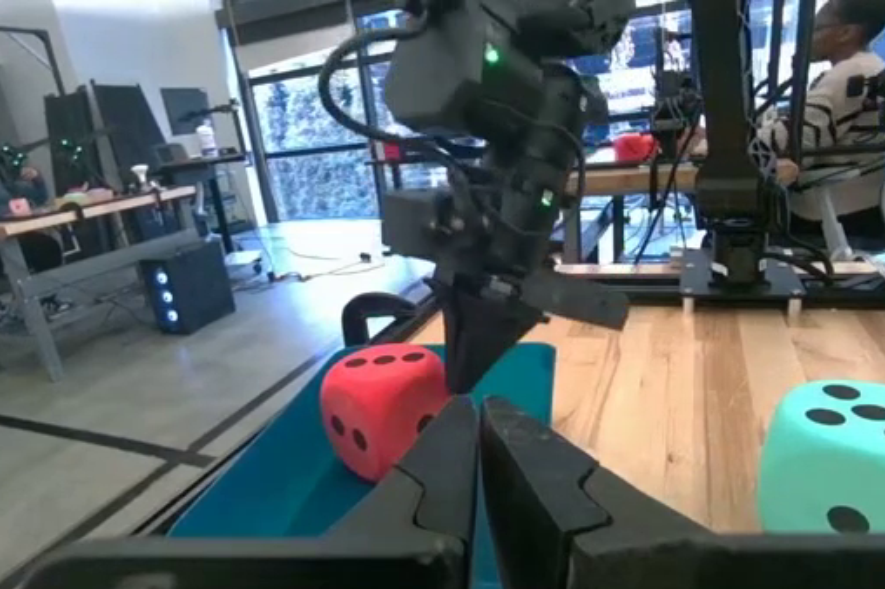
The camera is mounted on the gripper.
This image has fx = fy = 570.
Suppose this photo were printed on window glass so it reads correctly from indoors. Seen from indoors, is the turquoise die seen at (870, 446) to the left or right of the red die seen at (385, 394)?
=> Right
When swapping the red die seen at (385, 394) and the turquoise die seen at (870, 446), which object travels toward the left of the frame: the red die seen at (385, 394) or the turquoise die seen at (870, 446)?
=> The turquoise die
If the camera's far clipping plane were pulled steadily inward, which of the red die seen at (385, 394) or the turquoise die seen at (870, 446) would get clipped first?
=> The red die
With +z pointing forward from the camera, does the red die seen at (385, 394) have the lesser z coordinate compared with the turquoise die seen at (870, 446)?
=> No
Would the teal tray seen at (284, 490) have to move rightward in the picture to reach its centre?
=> Yes
